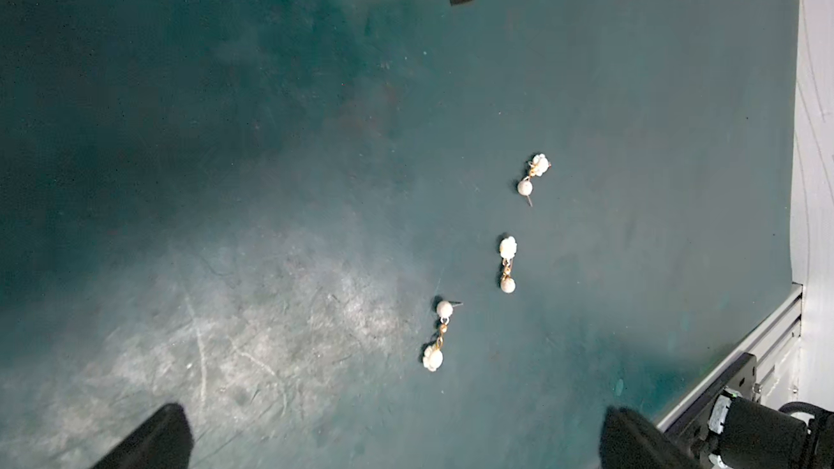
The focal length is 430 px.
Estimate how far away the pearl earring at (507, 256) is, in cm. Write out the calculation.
True size: about 2.9 cm
Opposite edges: (507, 237), (507, 293)
Size in pixels = 293 - 237 = 56 px
Depth = focal length * true size / size in pixels = 430 * 2.9 / 56 = 22.3 cm
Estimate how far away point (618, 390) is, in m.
0.326
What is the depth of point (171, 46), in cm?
13.9
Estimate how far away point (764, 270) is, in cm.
50.8
